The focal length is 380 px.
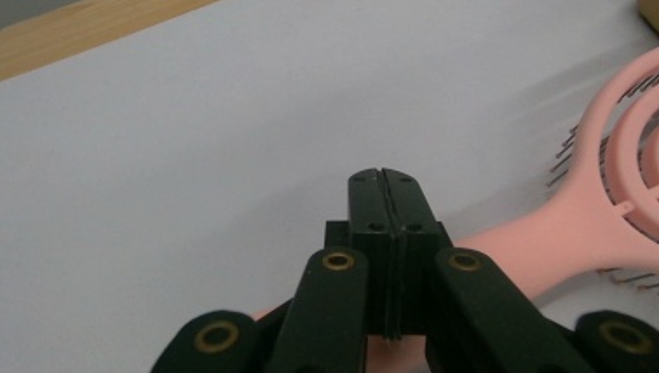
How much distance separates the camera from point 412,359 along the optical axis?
94 millimetres

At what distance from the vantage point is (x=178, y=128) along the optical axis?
17.7cm

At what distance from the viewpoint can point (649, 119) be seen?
9.5cm

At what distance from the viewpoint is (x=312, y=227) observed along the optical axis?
0.470 ft

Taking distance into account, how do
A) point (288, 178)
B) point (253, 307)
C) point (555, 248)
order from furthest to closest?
point (288, 178), point (253, 307), point (555, 248)

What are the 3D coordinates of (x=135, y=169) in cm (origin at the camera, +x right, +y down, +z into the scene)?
(-8.5, -0.7, 16.8)

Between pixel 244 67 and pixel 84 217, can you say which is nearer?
pixel 84 217

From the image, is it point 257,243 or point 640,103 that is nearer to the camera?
point 640,103

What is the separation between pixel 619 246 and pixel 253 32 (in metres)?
0.187

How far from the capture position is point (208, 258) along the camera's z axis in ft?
0.469

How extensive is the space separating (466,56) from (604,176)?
0.097 meters

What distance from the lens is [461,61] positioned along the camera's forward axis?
173 millimetres

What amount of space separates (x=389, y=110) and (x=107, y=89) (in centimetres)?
14.5

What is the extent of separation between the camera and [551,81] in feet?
0.526

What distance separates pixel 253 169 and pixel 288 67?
0.060 metres

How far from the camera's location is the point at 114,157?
0.173 m

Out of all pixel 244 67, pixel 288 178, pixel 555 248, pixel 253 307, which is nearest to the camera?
pixel 555 248

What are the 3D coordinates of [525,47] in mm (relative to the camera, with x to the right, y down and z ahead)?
(91, -65, 171)

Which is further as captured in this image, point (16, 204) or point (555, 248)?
point (16, 204)

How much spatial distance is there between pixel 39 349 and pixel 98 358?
0.023 meters

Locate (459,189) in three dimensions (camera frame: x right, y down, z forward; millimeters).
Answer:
(49, 1, 142)

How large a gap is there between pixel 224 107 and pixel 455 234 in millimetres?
118

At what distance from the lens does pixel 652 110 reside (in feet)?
0.313
